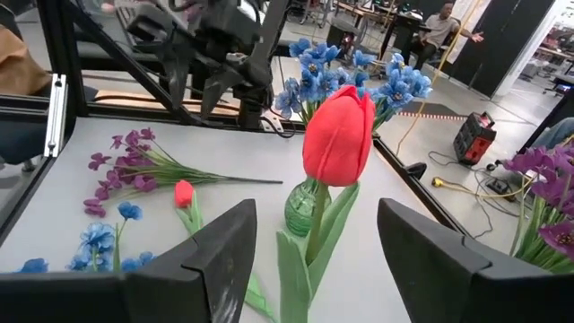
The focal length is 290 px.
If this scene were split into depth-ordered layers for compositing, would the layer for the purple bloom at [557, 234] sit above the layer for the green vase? yes
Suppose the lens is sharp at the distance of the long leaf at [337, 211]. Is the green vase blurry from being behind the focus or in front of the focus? behind the focus
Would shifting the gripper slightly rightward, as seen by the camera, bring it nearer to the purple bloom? yes
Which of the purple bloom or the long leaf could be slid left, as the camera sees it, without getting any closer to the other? the long leaf
